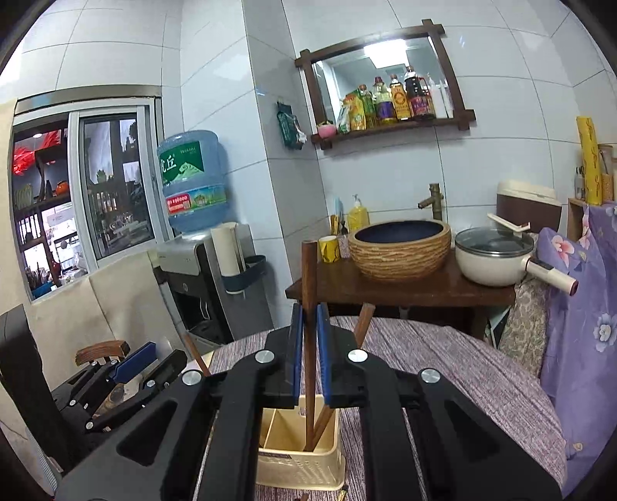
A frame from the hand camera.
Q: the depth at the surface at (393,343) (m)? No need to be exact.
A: 0.46 meters
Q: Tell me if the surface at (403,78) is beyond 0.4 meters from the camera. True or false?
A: True
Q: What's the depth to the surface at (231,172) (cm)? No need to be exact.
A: 90 centimeters
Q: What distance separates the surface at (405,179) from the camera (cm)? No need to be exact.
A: 96 centimeters
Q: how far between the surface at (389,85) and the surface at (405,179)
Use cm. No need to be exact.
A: 44 centimeters
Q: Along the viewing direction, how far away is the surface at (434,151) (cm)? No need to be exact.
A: 85 centimeters
